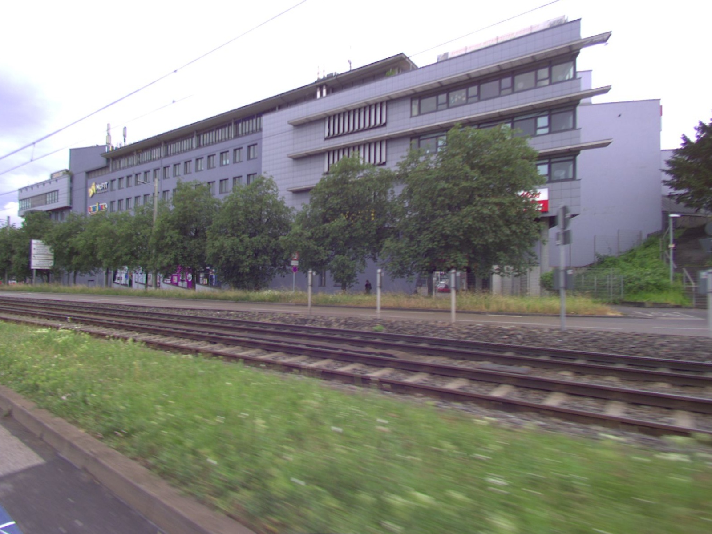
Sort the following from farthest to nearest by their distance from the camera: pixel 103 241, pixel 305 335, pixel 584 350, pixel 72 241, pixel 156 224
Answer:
pixel 72 241, pixel 103 241, pixel 156 224, pixel 305 335, pixel 584 350

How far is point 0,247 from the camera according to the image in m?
64.2

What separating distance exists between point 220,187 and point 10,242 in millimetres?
34871

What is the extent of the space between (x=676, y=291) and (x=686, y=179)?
50.8ft

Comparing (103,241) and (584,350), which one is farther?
(103,241)

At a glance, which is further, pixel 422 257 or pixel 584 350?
pixel 422 257

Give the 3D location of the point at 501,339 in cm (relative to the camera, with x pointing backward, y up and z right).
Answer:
(-1061, -164, 336)

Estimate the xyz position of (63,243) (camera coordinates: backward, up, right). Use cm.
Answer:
(-5382, 295, -3722)

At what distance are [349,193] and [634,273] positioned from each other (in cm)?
1804

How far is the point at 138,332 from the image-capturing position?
480 inches

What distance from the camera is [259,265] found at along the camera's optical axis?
3268cm

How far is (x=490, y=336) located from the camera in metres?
10.9

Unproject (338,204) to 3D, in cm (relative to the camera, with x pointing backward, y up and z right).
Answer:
(-2933, 403, -119)

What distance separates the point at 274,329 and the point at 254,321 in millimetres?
1930

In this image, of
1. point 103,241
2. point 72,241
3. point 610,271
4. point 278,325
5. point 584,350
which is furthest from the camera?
point 72,241

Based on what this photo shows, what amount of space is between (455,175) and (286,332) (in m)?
16.1

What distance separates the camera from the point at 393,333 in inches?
452

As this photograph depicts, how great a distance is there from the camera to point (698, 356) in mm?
8684

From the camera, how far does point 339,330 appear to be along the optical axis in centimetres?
1245

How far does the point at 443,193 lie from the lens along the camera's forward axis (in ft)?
79.6

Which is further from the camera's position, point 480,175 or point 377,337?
point 480,175

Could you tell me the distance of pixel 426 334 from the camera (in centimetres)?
1097

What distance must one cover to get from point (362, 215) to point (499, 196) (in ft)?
29.2
